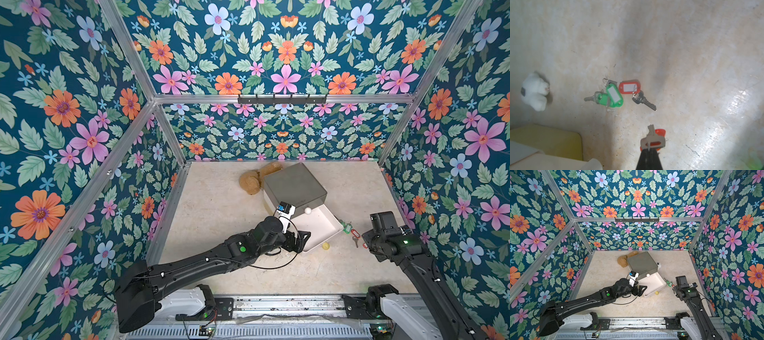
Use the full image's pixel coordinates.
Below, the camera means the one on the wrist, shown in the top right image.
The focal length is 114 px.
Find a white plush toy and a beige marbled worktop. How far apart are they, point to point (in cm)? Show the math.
White plush toy: pixel (535, 95), depth ~ 27.2 cm
Beige marbled worktop: pixel (707, 61), depth ~ 18.1 cm
Gap in the image plane ~ 36.4 cm
Depth gap = 27.2 - 18.1 = 9.1 cm
Straight-line distance = sqrt(gap in the image plane**2 + depth gap**2) = sqrt(36.4**2 + 9.1**2) = 37.5 cm
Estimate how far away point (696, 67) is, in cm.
18.6
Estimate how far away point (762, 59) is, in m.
0.159
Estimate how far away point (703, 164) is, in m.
0.195
